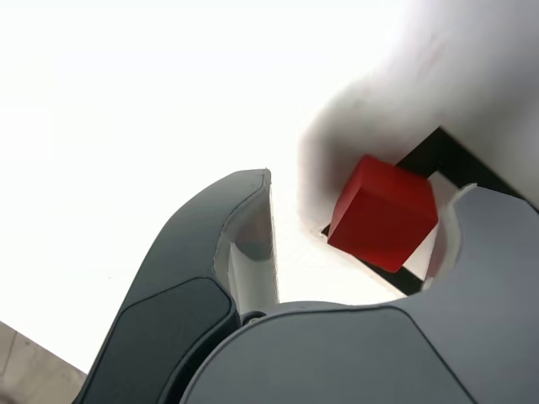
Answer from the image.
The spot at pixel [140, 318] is 14.5 cm above the table.
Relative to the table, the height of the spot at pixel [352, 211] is 4.1 cm.
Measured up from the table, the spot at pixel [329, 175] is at 0.0 cm.
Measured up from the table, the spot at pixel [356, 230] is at 4.1 cm.
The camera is 17.9 cm above the table.
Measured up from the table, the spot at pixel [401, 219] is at 4.1 cm.
